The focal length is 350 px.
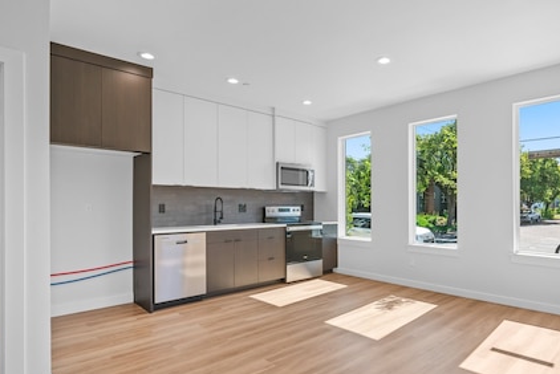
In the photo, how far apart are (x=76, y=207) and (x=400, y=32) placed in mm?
3868

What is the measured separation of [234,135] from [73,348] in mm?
3207

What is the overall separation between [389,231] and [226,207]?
8.27 ft

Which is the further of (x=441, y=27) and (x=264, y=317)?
(x=264, y=317)

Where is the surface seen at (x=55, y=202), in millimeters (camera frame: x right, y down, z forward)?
(-2380, 196, 4181)

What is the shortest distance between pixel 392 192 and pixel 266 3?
333 cm

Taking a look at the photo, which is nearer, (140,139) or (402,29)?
(402,29)

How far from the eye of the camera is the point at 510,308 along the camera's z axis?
361 centimetres

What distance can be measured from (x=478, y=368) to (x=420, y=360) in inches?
16.6

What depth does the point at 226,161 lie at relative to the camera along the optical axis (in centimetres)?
517

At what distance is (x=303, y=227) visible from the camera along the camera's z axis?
5563 mm

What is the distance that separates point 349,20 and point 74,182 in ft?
11.2

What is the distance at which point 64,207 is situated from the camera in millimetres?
4234

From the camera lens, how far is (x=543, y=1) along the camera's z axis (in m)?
2.48

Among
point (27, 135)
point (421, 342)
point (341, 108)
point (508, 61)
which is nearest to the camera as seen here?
point (27, 135)

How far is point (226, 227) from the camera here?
15.9ft

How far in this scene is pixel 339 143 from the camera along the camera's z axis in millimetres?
6171

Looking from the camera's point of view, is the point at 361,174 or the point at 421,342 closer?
the point at 421,342

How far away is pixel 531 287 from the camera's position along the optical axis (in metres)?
3.54

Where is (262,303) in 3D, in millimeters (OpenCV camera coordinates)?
(-194, 1442, 4281)

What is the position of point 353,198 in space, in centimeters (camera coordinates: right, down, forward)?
(131, 21, 598)

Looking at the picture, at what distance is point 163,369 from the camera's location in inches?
104

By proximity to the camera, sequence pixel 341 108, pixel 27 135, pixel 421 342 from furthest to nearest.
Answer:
pixel 341 108, pixel 421 342, pixel 27 135
